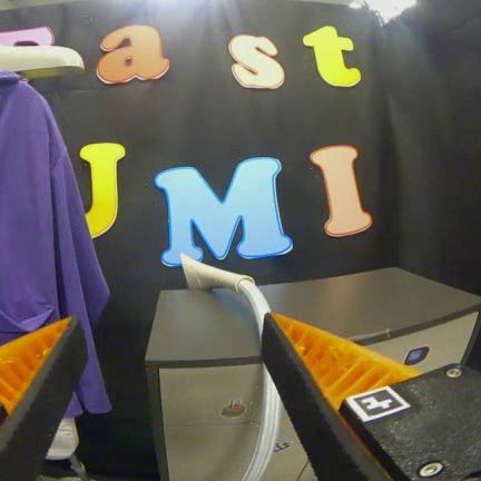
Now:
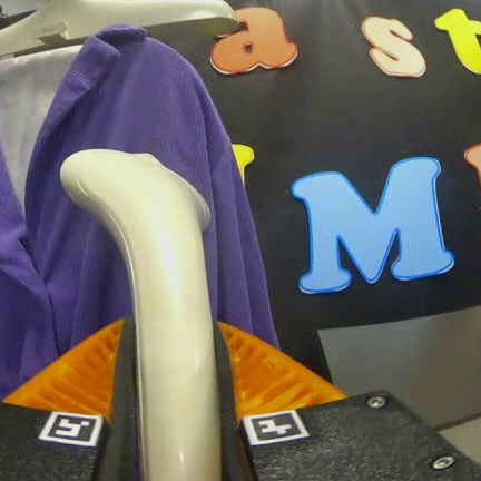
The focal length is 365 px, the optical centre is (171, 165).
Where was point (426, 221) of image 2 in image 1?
[267, 211]
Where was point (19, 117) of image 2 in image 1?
out of view
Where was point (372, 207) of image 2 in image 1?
[220, 198]
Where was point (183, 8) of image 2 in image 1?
[49, 57]
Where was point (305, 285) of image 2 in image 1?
[166, 259]
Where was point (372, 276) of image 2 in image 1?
[221, 254]
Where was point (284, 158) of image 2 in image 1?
[150, 155]
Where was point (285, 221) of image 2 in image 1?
[148, 206]
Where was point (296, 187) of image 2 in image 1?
[159, 179]
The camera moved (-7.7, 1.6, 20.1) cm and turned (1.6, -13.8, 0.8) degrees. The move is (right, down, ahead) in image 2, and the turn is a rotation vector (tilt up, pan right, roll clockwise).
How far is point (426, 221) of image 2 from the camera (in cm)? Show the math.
Same point in image 1: (267, 211)
Lens distortion: too large to triangulate
Depth by eye ≈ 65.3 cm
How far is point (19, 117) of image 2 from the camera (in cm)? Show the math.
Same point in image 1: out of view, so can't triangulate
Depth by eye ≈ 33.8 cm
